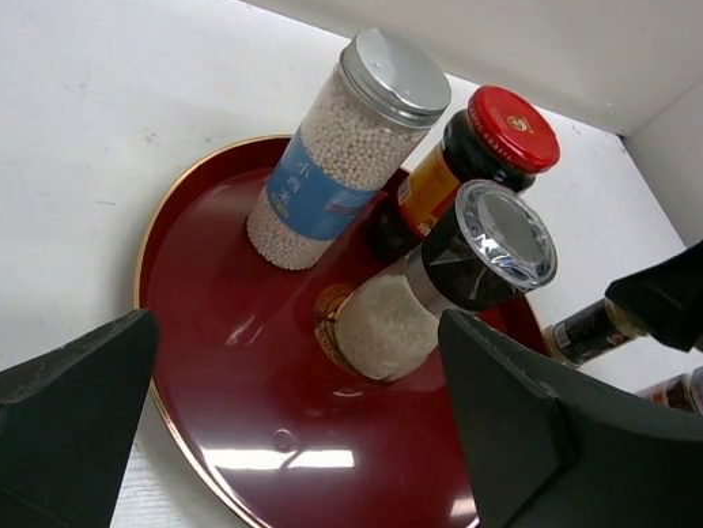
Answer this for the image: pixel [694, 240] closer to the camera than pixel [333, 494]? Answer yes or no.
no
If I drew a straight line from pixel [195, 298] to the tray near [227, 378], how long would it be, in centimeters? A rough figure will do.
Around 5cm, point to point.
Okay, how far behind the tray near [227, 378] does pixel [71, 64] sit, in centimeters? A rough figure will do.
6cm behind.
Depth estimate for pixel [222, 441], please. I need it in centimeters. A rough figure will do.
The depth is 27cm.
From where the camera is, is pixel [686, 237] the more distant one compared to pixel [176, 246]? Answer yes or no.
yes
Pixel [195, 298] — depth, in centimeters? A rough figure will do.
The camera is 31cm from pixel [195, 298].
